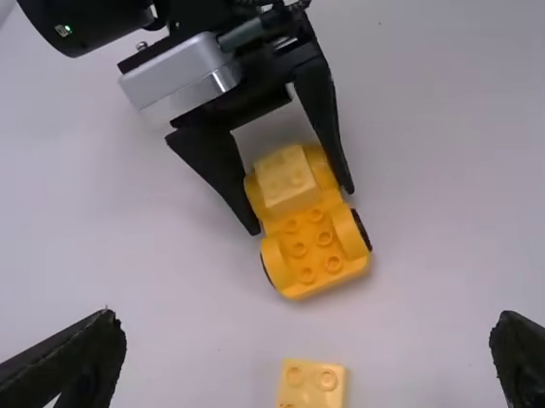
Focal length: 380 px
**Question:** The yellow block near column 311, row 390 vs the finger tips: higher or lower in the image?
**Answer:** lower

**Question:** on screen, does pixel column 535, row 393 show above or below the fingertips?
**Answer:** below

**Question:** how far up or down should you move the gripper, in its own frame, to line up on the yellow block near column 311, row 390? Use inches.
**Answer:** 3.7in down

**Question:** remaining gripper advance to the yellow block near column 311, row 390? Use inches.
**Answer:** 2.1in

